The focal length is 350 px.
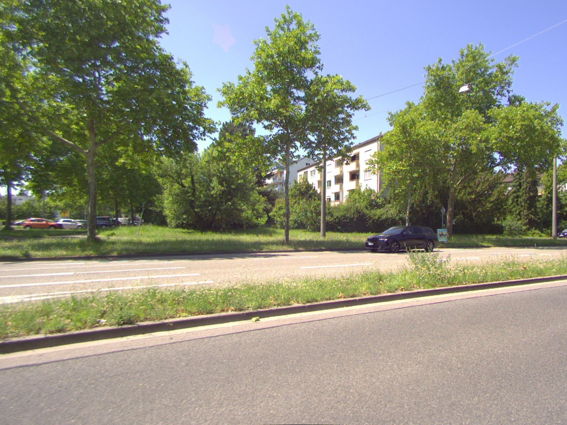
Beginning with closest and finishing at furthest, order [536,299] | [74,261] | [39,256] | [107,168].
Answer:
[536,299], [74,261], [39,256], [107,168]

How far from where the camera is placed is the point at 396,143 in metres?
25.7

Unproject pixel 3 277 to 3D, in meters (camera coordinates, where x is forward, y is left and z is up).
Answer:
(7.91, 6.02, -1.35)

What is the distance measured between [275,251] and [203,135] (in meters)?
8.59

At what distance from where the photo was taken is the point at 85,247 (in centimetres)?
1477

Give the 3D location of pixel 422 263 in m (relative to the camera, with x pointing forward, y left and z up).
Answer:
(7.54, -3.09, -1.08)

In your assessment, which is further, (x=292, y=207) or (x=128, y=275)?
(x=292, y=207)

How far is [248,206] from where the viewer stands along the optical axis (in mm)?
43627

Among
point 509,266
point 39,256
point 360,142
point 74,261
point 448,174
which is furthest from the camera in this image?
point 360,142

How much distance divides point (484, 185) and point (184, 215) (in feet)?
122

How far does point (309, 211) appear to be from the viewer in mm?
39189

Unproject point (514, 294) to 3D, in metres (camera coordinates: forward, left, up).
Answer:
(6.62, -4.56, -1.56)

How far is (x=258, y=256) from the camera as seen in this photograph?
13761 mm

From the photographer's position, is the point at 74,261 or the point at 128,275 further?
the point at 74,261

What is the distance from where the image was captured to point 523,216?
51302 millimetres

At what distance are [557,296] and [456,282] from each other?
1825 mm

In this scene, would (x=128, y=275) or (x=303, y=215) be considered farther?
(x=303, y=215)

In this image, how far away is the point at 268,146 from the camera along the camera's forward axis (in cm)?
2222

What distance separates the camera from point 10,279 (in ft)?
25.3

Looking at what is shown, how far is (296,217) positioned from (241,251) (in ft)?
102

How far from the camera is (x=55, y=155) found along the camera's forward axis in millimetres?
35131

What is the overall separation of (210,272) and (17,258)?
8235 mm

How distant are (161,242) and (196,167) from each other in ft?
65.1
